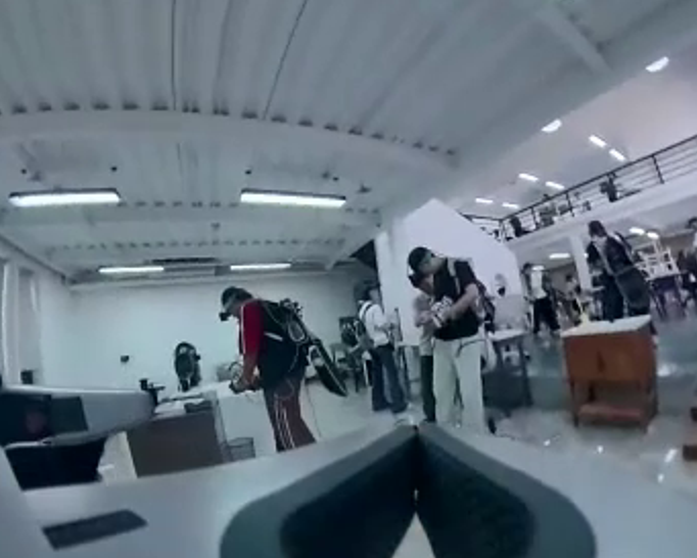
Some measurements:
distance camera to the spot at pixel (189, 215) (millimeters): 4028
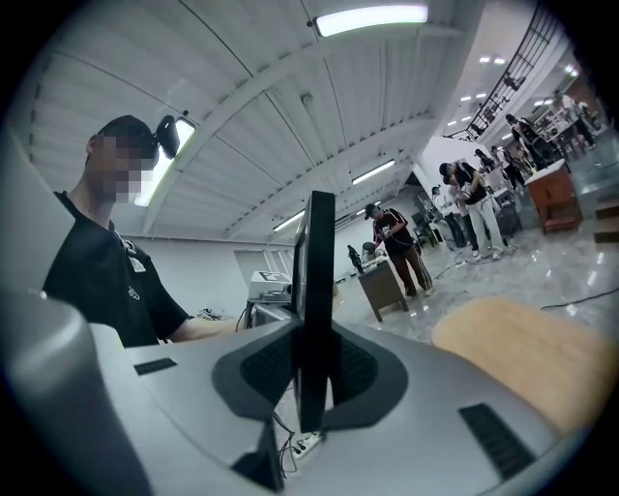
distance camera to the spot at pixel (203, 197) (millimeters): 2006
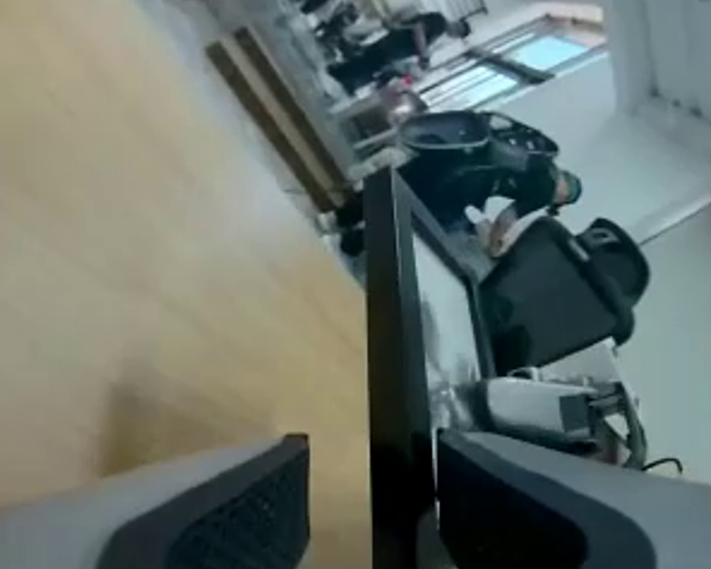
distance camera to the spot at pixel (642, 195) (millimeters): 2156
